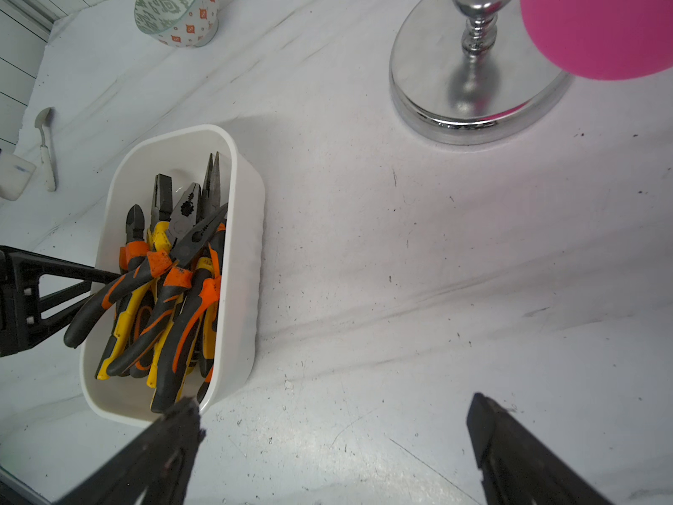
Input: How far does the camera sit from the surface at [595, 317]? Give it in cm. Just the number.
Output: 19.0
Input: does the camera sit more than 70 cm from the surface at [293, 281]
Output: No.
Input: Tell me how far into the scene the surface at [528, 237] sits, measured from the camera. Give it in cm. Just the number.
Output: 21.2
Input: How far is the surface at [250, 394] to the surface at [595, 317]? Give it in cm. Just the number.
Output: 27.9
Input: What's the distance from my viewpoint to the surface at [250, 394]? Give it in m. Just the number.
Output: 0.267
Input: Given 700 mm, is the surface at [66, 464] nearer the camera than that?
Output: Yes.
